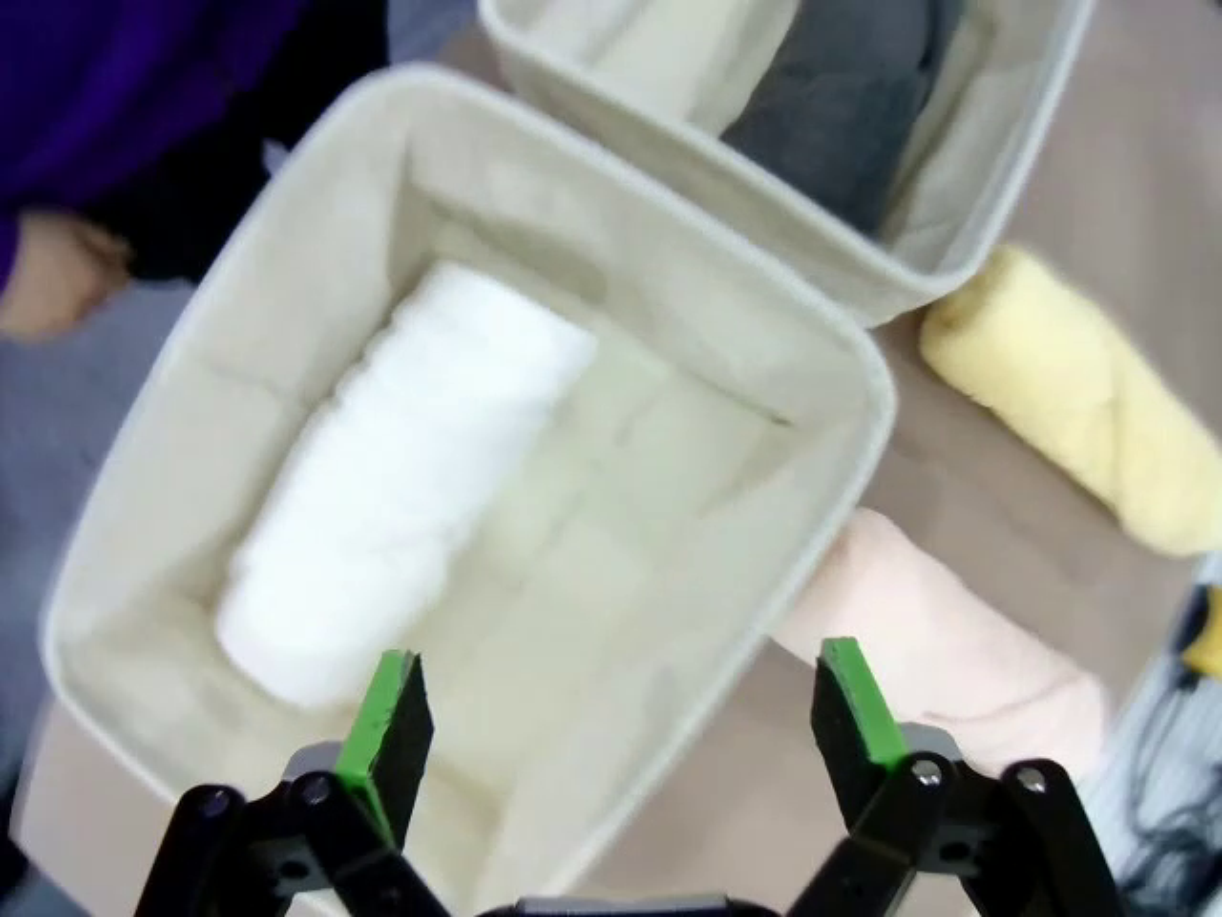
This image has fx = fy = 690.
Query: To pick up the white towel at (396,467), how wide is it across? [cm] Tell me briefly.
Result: The estimated width of the white towel at (396,467) is 8.9 cm.
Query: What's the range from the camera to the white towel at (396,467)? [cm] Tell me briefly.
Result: The distance from the camera to the white towel at (396,467) is 27.3 cm.
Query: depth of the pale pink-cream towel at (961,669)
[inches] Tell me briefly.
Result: The z-distance from the camera to the pale pink-cream towel at (961,669) is 11.2 in.
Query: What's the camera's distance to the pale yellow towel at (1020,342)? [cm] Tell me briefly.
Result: The estimated depth of the pale yellow towel at (1020,342) from the camera is 28.1 cm.
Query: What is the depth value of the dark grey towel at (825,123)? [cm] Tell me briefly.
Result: The estimated depth of the dark grey towel at (825,123) from the camera is 26.9 cm.
